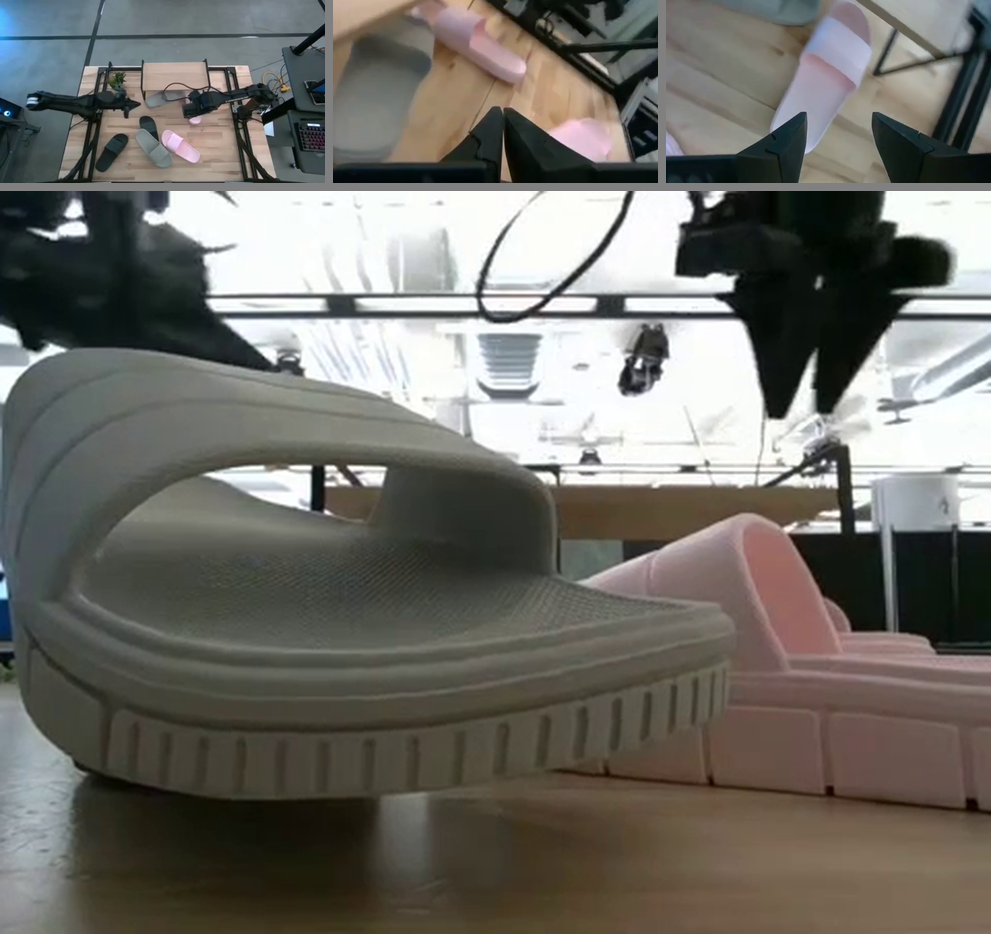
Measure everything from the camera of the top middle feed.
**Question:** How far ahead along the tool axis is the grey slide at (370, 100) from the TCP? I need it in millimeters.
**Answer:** 153 millimeters.

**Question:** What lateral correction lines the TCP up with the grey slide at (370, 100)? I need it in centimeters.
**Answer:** 15.0 centimeters left, more or less.

